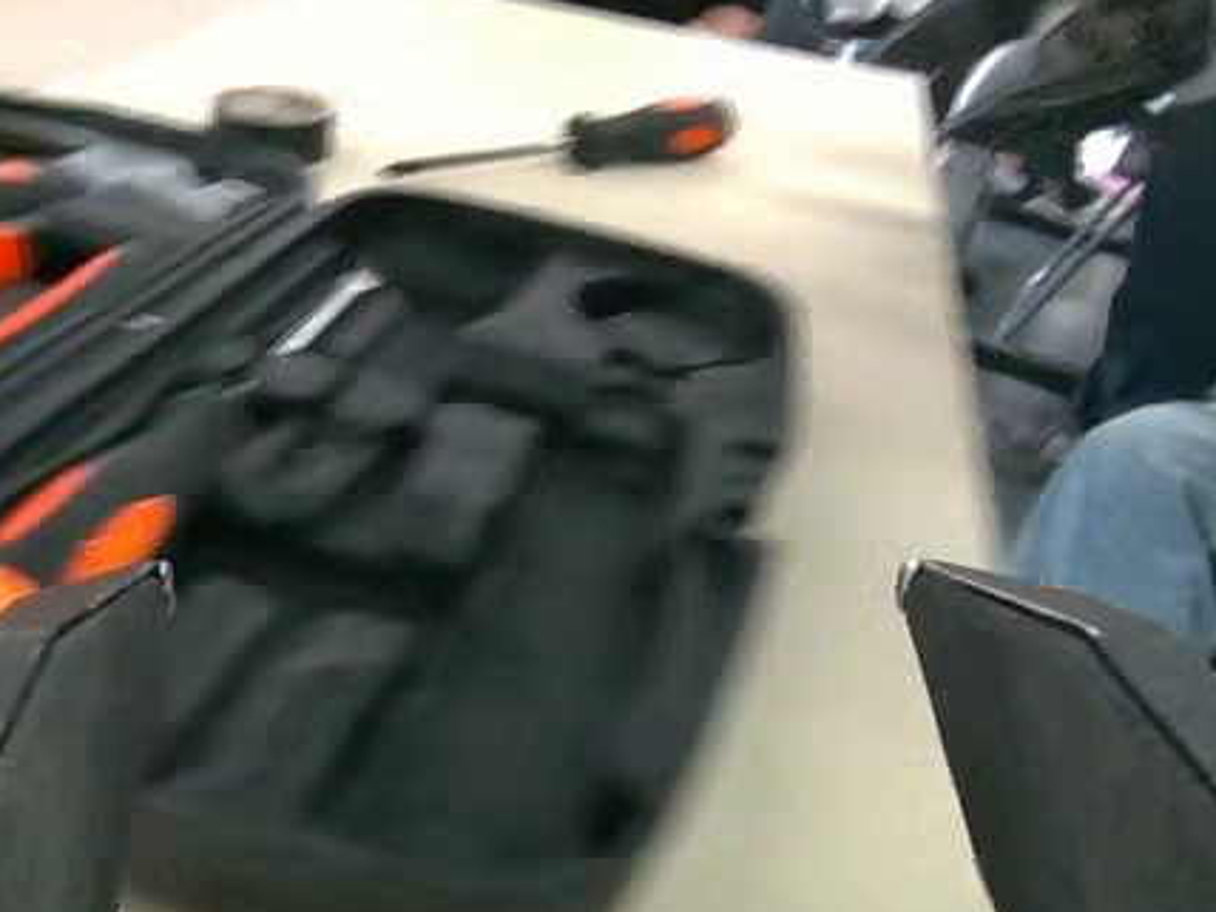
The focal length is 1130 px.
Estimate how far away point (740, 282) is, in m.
0.326
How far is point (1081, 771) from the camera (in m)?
0.075
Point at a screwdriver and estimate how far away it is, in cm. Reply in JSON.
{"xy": [680, 129], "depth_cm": 49.3}
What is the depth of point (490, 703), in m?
0.190
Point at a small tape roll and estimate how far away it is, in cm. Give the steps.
Location: (268, 115)
Edges: (217, 100), (334, 134)
Span in the image = √((334 - 217)² + (134 - 100)²) = 122 px
Physical span ≈ 5.0 cm
Distance = focal length × physical span / span in the image = 1130 × 5.0 / 122 = 46.3 cm
